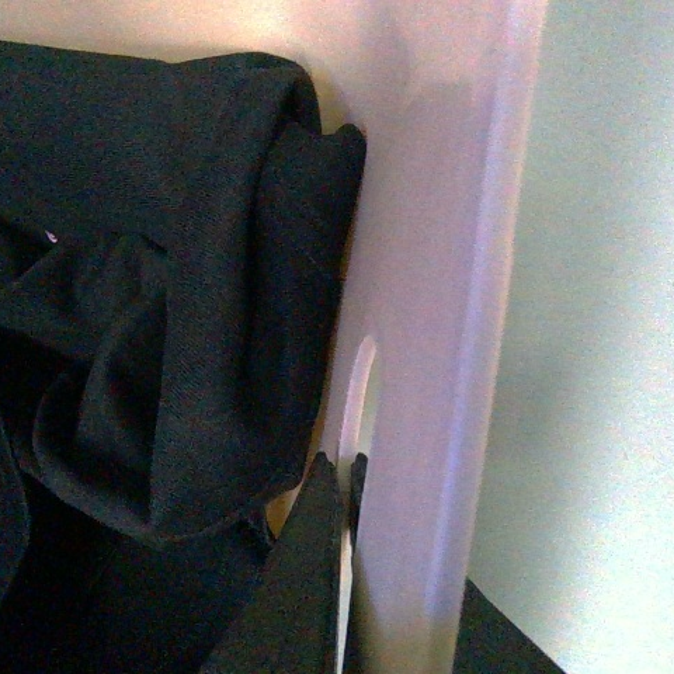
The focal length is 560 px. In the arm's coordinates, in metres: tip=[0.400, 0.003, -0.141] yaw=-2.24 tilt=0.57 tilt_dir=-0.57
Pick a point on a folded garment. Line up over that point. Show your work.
Folded garment: at (42, 281)
Where the gripper would land: (321, 451)
Error right in the picture ≈ -0.105 m
Error up in the picture ≈ 0.049 m
Picture right, in the arm's axes = (cos(yaw), sin(yaw)) = (cos(-2.24), sin(-2.24)) = (-0.620, -0.784)
Picture up, in the arm's axes = (-sin(yaw), cos(yaw)) = (0.784, -0.620)
Move = error right × picture right + error up × picture up = -0.105 × (-0.620, -0.784) + 0.049 × (0.784, -0.620) = (0.104, 0.052) m
Goal = tip + move = (0.400, 0.003) + (0.104, 0.052) = (0.504, 0.055) m
Distance to move = √(0.104² + 0.052²) = 0.116 m
Already lined up (within 0.02 m)? 0.116 ≥ 0.02, so no
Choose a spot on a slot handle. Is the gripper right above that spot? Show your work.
Slot handle: at (357, 395)
Where the gripper would land: (321, 451)
Error right in the picture ≈ 0.006 m
Error up in the picture ≈ 0.014 m
Picture right, in the arm's axes = (cos(yaw), sin(yaw)) = (cos(-2.24), sin(-2.24)) = (-0.620, -0.784)
Picture up, in the arm's axes = (-sin(yaw), cos(yaw)) = (0.784, -0.620)
Move = error right × picture right + error up × picture up = 0.006 × (-0.620, -0.784) + 0.014 × (0.784, -0.620) = (0.007, -0.013) m
Goal = tip + move = (0.400, 0.003) + (0.007, -0.013) = (0.407, -0.010) m
Distance to move = √(0.007² + (-0.013)²) = 0.015 m
Lined up (within 0.02 m)? 0.015 < 0.02, so yes
